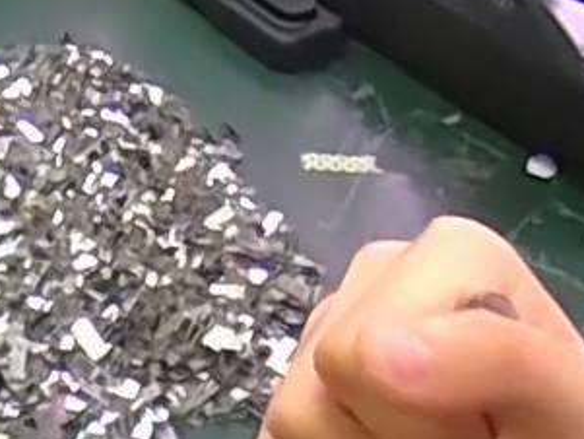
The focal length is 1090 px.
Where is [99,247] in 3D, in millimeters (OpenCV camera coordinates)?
(-75, 11, 423)

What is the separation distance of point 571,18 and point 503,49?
0.034 meters

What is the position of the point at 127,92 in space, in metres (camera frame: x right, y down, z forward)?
(-0.078, -0.060, 0.512)

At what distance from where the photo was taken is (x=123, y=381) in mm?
392

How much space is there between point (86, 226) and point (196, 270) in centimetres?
4.9

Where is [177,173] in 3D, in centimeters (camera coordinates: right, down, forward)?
(-4.9, -2.0, 46.7)

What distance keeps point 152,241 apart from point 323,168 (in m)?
0.114

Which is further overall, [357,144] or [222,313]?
[357,144]

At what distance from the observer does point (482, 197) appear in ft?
1.695

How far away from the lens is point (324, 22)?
1.916 feet

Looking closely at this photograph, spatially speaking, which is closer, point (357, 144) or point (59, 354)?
point (59, 354)

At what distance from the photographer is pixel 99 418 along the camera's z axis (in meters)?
0.380

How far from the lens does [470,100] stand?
559mm

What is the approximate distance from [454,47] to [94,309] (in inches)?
9.66

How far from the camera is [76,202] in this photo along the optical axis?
44.4cm

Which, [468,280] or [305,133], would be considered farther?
[305,133]

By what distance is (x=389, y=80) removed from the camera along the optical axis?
1.920 feet

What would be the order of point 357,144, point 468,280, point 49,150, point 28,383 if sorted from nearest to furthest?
point 468,280 < point 28,383 < point 49,150 < point 357,144

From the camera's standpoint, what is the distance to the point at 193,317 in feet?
1.345

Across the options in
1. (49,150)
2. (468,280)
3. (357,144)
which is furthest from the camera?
(357,144)

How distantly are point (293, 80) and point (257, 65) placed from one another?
0.086 ft

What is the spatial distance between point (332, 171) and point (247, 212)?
68mm

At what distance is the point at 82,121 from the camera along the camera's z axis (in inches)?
18.74
